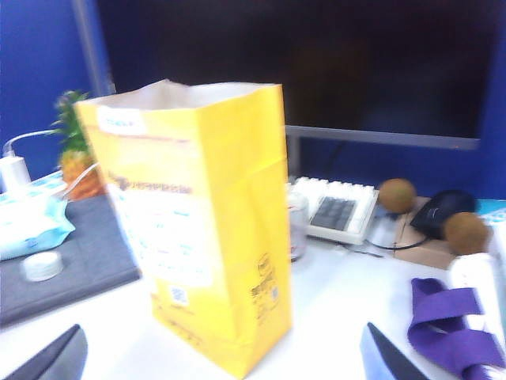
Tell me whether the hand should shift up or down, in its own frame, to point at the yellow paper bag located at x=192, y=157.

To aim directly at the yellow paper bag located at x=192, y=157, the end effector must shift, in its own frame, down.

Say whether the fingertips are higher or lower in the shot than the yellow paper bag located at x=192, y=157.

The fingertips are lower in the shot.

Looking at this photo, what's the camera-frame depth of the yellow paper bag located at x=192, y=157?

From the viewpoint of this photo, the yellow paper bag is 268 mm away.

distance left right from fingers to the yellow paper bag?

The lateral offset of the yellow paper bag from the gripper fingertips is 43 mm to the left.

